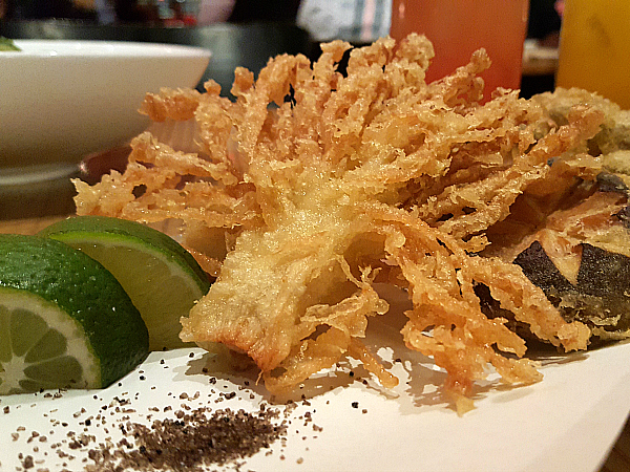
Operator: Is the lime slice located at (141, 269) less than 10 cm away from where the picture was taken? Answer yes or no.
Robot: No.
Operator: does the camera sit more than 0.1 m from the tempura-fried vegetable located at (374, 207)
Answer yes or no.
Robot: Yes.
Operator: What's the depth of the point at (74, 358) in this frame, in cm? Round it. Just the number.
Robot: 16
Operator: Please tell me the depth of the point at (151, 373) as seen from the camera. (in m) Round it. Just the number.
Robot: 0.17
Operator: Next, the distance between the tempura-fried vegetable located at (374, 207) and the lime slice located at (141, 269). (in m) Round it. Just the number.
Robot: 0.06
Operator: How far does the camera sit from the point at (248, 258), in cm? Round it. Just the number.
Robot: 18
